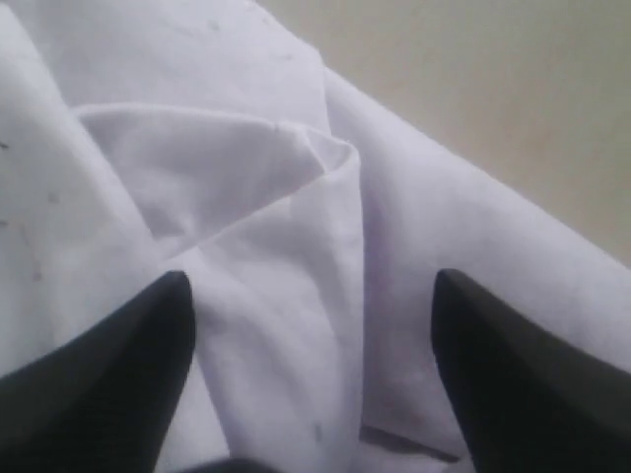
Depth reading at the spot at pixel (478,65)? -> Approximately 171 mm.
Camera-to-spot at pixel (326,143) range? -> 156 mm, roughly.
Camera-to-spot at pixel (394,98) range? -> Approximately 174 mm.
From the camera, how far is the spot at pixel (541,108)? -> That's 173 mm.
Compute the norm of the vector from the spot at pixel (326,143) to the spot at pixel (478,65). -> Straight line: 63 mm.
